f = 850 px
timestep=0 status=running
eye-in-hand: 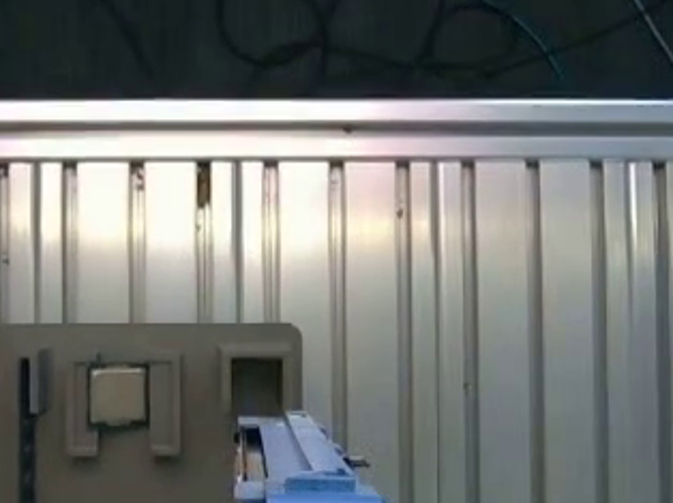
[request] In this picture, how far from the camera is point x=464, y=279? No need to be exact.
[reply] It's about 53 centimeters away.
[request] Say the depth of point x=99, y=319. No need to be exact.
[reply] Roughly 49 centimeters from the viewpoint.
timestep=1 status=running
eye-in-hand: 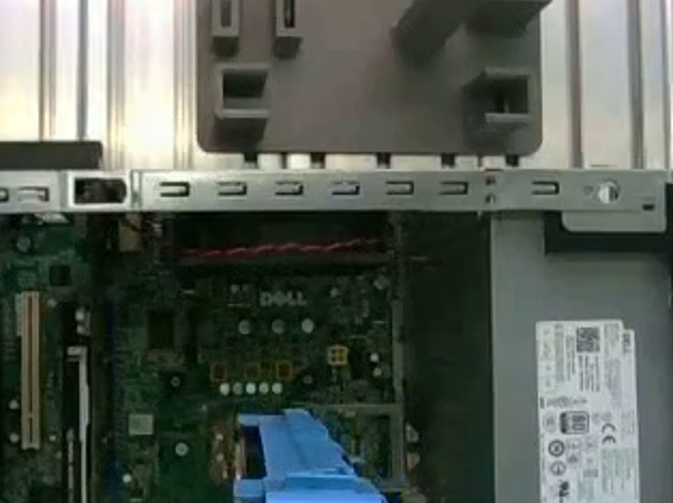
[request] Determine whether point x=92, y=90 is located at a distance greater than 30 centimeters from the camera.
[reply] Yes
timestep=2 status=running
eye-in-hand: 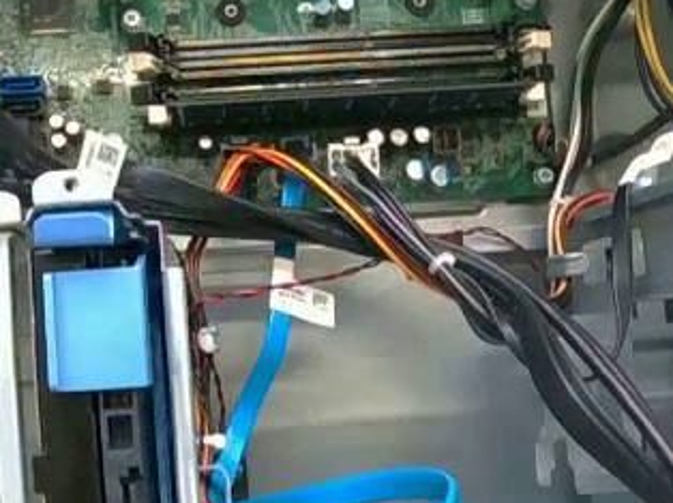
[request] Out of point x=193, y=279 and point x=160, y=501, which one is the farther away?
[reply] That would be point x=193, y=279.
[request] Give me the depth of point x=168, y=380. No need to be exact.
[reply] Somewhere near 19 centimeters.
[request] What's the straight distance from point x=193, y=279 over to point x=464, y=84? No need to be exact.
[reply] About 12 centimeters.
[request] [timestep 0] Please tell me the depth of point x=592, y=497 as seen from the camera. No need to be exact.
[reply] Roughly 52 centimeters.
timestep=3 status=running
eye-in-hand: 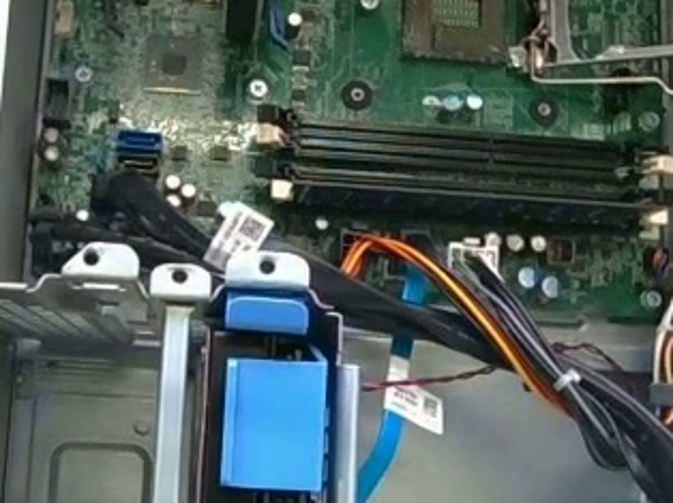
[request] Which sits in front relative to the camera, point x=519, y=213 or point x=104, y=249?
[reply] Closer: point x=104, y=249
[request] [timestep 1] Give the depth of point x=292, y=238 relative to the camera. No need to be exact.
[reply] Approximately 34 centimeters.
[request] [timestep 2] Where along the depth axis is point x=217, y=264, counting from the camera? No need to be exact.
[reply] Close to 33 centimeters.
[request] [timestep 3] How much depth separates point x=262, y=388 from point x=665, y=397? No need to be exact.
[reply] Estimated 14 centimeters.
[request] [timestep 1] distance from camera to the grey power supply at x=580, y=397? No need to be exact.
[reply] About 36 centimeters from the camera.
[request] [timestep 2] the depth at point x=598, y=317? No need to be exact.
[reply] I'd estimate 30 centimeters.
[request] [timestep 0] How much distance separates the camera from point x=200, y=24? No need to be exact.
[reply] About 137 centimeters.
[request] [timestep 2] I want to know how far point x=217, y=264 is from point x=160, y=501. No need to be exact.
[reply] Looks like 16 centimeters.
